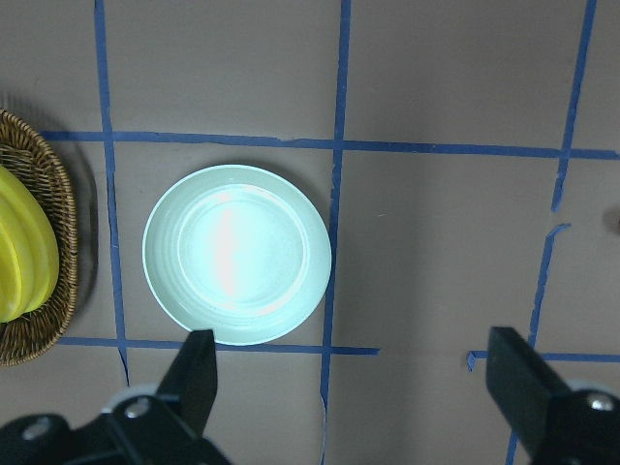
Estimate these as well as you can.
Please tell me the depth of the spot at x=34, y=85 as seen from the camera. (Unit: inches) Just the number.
17.8
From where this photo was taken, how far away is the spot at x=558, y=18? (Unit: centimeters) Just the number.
44.1
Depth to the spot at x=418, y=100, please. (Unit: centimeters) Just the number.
45.9
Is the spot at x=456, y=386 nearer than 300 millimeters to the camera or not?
no
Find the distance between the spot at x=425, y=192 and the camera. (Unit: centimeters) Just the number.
48.3
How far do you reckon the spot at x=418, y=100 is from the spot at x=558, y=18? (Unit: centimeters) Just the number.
15.4
